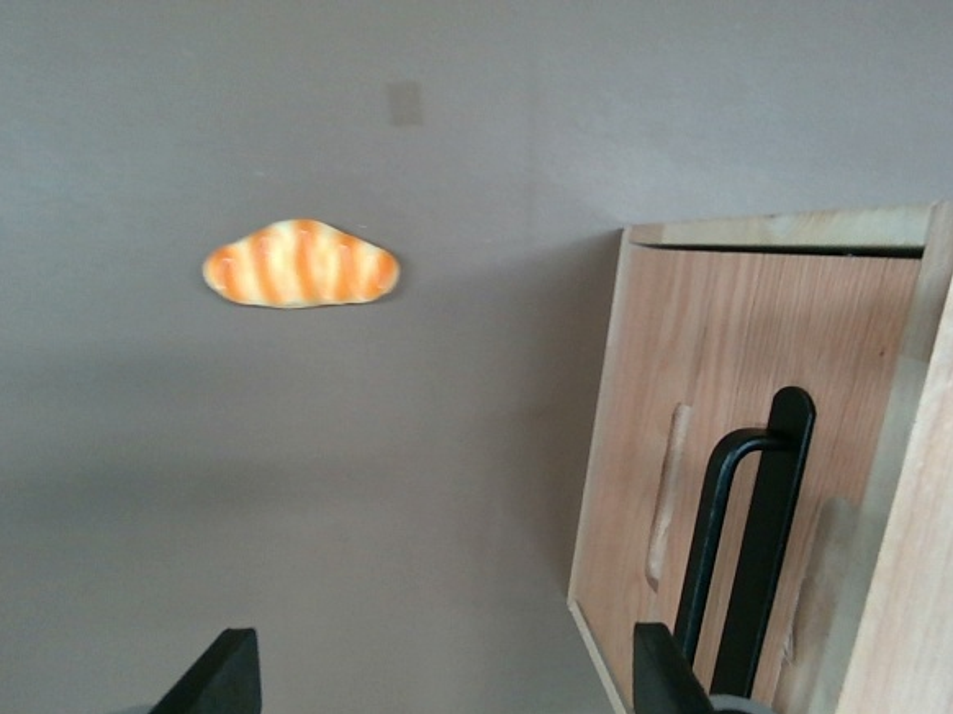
Determine whether the small toy bread roll is positioned to the right of the gripper in the frame. Write 1 for yes and 0 for no.
0

Should the jaws be shifted right to match up with the handle at pixel (785, 441)? Write 1 for yes and 0 for no.
1

My hand camera: how far up or down to the handle at pixel (785, 441) from my aim?
1.7 cm up

How far forward until the jaws are level with the handle at pixel (785, 441)?
around 11.5 cm

